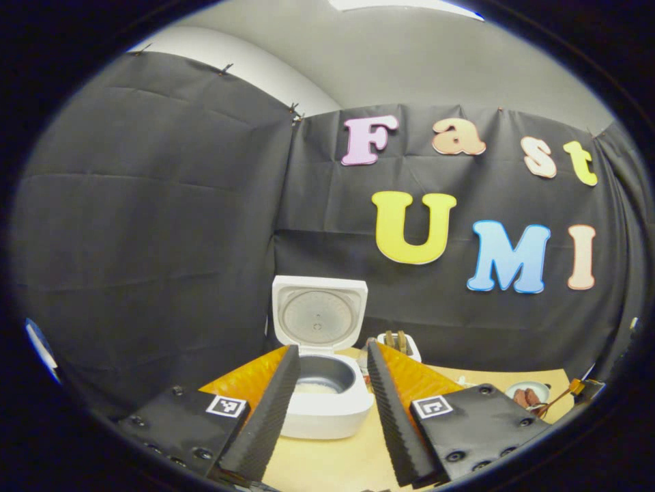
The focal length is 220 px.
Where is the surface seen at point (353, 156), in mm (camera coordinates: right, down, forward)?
(135, -539, 1058)

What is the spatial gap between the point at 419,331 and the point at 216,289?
3.111 feet

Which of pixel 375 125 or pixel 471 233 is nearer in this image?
pixel 471 233

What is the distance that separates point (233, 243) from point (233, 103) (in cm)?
86.9

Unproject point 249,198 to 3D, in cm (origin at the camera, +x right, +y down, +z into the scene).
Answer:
(-40.4, -27.9, 105.4)

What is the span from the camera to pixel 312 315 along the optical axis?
606 millimetres

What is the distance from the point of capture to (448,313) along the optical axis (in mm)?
786

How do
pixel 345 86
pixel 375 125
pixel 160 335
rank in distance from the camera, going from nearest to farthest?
pixel 160 335
pixel 375 125
pixel 345 86

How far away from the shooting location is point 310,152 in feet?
3.96

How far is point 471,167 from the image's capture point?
0.74 metres

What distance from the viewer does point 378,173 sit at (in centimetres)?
97.3

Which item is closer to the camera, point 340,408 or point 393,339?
point 340,408

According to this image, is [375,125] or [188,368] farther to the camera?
[375,125]

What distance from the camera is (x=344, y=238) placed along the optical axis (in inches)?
40.42

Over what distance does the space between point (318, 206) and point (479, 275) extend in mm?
856

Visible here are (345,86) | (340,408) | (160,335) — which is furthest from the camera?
(345,86)

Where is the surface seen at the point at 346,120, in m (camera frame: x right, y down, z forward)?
(0.109, -0.852, 1.105)

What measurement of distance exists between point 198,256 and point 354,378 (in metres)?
0.80

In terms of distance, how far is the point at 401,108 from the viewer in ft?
3.06

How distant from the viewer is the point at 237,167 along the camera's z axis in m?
0.97

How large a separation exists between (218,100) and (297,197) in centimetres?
78.8

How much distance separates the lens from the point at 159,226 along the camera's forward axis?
0.66 meters

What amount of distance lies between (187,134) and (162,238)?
1.699 feet
